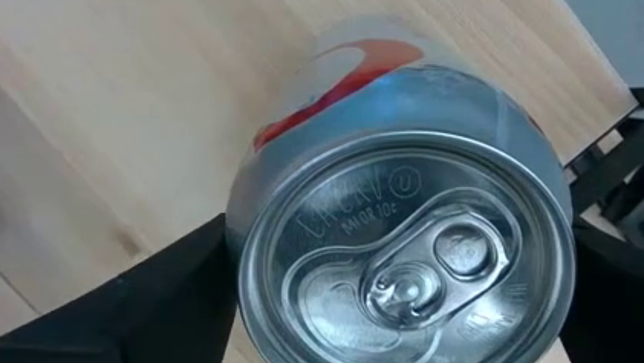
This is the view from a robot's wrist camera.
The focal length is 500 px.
Q: Find the depth of the point at (331, 201). In centimetres, please. Return JSON.
A: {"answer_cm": 8.1}
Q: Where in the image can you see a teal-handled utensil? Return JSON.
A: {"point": null}
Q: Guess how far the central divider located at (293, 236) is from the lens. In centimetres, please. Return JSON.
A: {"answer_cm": null}
Q: Point to a silver canned beverage, then give the depth in centimetres. Return JSON.
A: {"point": [403, 271], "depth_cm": 8.3}
